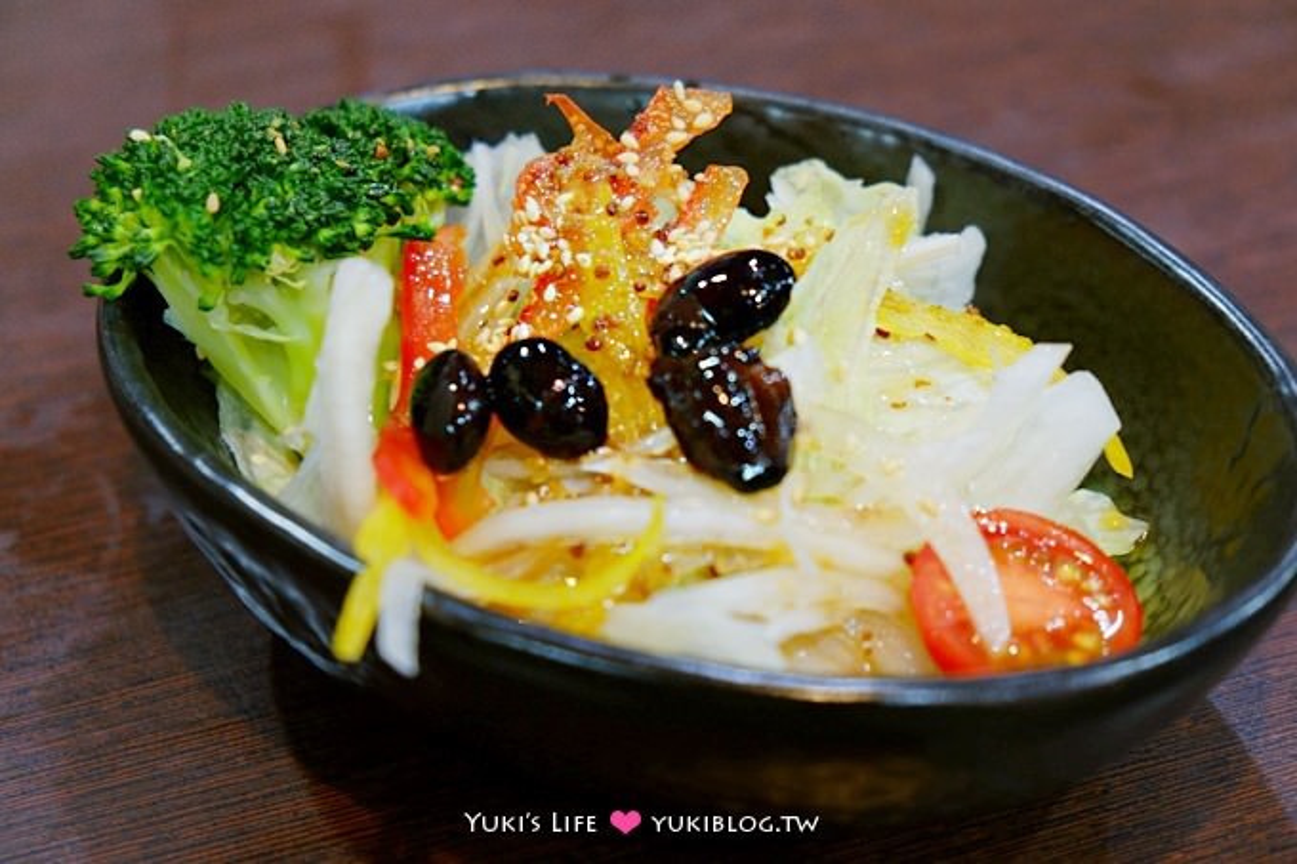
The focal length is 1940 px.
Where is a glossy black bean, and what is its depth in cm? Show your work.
Location: (729, 414)
Edge pixels: (670, 355), (784, 473)
Span in pixels = sqrt((784 - 670)^2 + (473 - 355)^2) = 164 px
Physical span: about 1.9 cm
Distance = focal length * physical span / span in pixels = 1940 * 1.9 / 164 = 22.5 cm
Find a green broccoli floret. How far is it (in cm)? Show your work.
Location: (264, 226)
Edge pixels: (84, 287), (466, 164)
Span in pixels = sqrt((466 - 84)^2 + (287 - 164)^2) = 401 px
Physical span: about 5.0 cm
Distance = focal length * physical span / span in pixels = 1940 * 5.0 / 401 = 24.2 cm
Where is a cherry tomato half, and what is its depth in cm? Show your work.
Location: (1036, 599)
Edge pixels: (910, 603), (1137, 597)
Span in pixels = sqrt((1137 - 910)^2 + (603 - 597)^2) = 227 px
Physical span: about 2.5 cm
Distance = focal length * physical span / span in pixels = 1940 * 2.5 / 227 = 21.4 cm
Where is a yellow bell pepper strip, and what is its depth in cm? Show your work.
Location: (470, 575)
Edge pixels: (351, 582), (657, 552)
Span in pixels = sqrt((657 - 351)^2 + (582 - 552)^2) = 307 px
Physical span: about 3.2 cm
Distance = focal length * physical span / span in pixels = 1940 * 3.2 / 307 = 20.2 cm
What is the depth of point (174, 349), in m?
0.248
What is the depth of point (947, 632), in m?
0.212
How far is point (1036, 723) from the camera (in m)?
0.191
